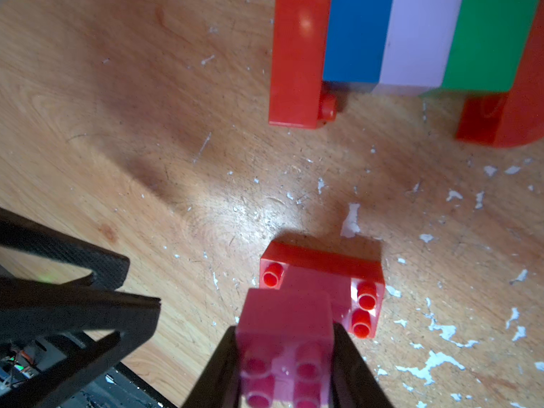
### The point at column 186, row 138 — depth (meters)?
0.146 m.

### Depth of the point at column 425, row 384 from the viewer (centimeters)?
14.4 cm.

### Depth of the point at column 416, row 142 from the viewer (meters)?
0.109 m.

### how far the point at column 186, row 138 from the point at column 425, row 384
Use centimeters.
20.2 cm.

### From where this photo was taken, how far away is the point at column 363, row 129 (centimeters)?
11.5 cm.

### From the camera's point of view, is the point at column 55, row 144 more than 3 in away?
Yes.

